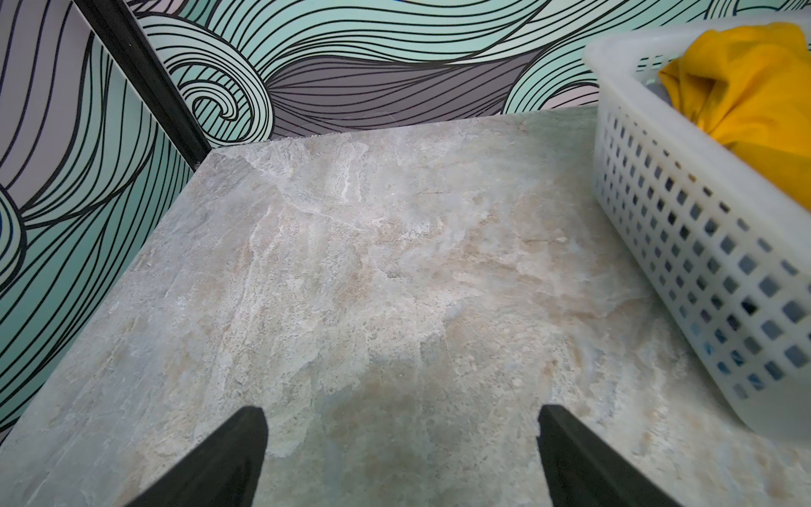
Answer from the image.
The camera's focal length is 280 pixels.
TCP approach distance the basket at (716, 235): 5.3 cm
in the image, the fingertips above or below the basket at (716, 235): below
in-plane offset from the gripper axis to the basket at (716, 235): 13.9 cm to the right / 3.9 cm up
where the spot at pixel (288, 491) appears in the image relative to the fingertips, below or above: below
